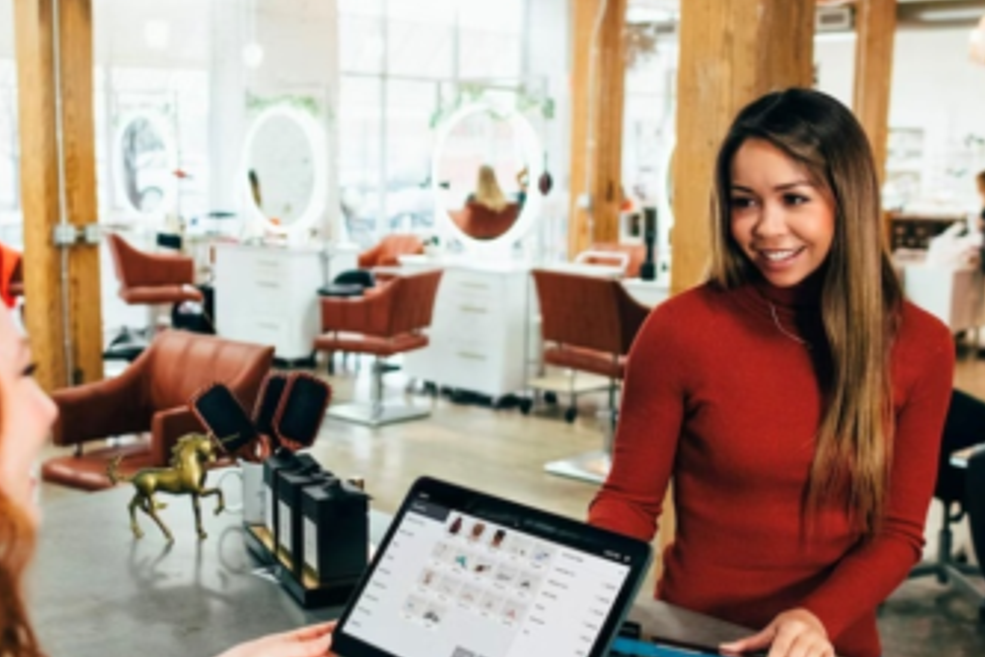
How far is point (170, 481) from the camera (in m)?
2.322
